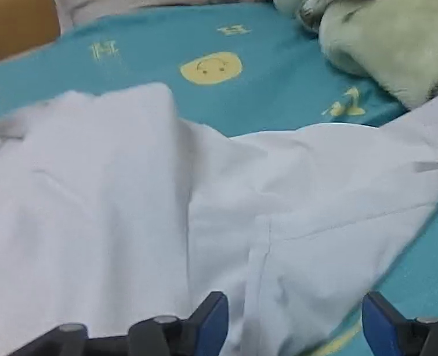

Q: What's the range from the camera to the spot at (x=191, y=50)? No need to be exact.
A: 53 cm
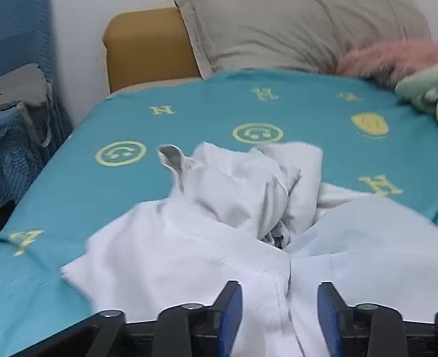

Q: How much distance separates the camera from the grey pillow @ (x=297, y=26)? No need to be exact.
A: 83 cm
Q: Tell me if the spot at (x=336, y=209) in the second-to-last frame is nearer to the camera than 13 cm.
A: nope
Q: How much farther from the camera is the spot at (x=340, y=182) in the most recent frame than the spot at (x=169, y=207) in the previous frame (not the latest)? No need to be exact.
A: 17 cm
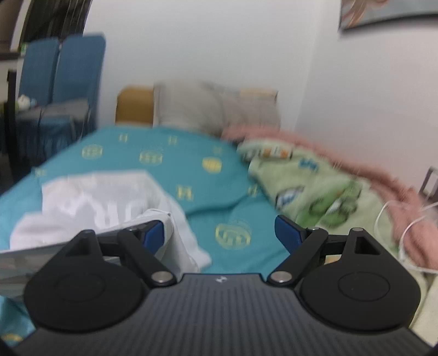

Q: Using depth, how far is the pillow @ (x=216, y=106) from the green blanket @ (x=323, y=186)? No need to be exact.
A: 68 cm
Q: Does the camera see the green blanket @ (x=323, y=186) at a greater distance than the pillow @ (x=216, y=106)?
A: nope
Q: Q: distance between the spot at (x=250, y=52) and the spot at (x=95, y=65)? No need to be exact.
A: 96 cm
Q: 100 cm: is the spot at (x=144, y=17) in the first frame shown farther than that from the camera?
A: nope
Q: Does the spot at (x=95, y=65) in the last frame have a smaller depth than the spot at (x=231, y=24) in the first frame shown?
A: nope
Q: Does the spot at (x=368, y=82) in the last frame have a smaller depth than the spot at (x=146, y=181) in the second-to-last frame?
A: nope
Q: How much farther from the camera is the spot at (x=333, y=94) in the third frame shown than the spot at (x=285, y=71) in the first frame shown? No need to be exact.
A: 46 cm
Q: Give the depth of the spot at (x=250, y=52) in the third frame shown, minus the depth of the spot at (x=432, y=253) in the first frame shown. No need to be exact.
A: 86 cm
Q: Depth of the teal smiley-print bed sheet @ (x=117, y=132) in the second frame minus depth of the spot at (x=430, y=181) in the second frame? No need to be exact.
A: 18 cm
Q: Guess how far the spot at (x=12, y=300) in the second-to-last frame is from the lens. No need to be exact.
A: 27 cm
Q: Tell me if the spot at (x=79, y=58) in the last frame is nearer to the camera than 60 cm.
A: nope
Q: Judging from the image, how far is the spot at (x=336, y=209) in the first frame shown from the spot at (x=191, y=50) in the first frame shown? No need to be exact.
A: 36 cm
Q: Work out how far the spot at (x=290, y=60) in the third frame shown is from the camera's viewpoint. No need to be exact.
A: 109 cm
